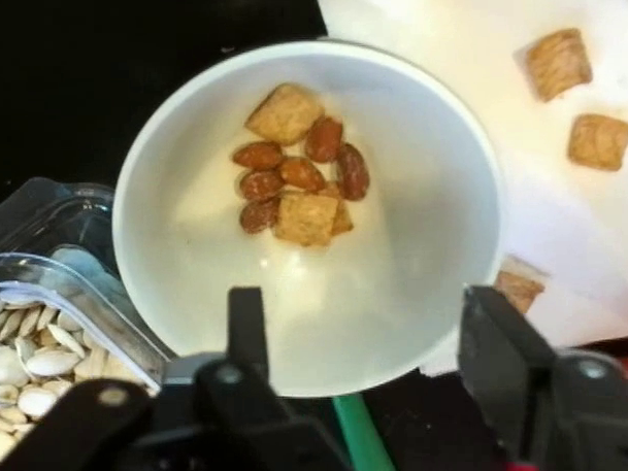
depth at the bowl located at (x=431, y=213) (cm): 24.9
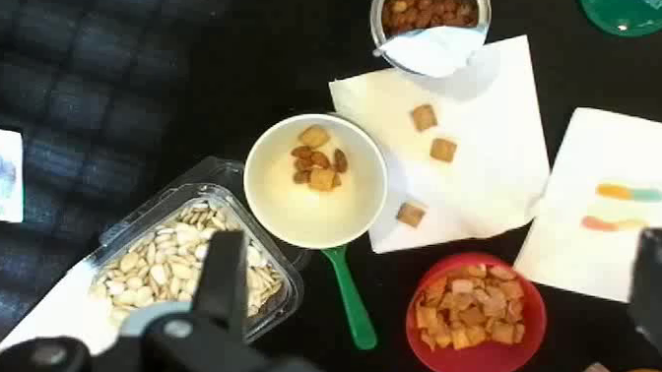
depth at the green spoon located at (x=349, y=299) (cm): 66.6
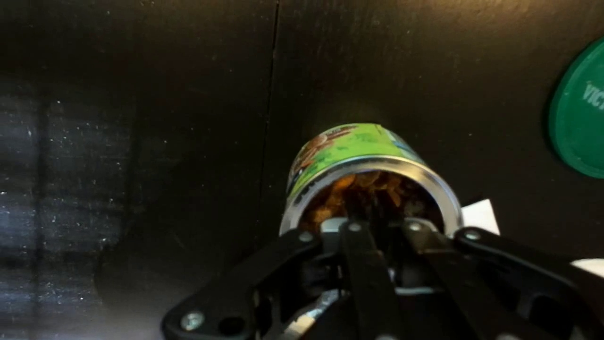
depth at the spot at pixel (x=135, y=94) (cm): 20.1
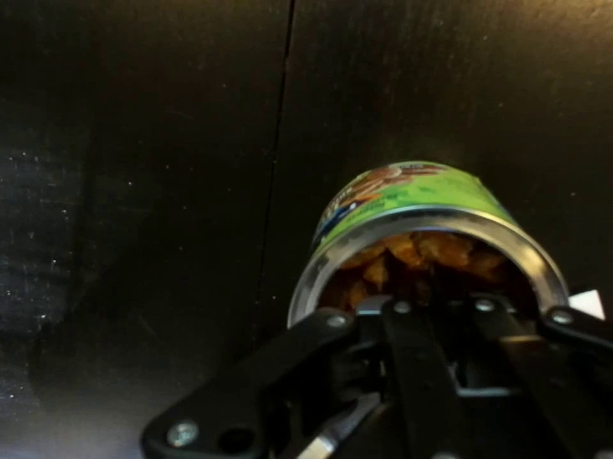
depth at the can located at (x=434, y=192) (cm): 14.2
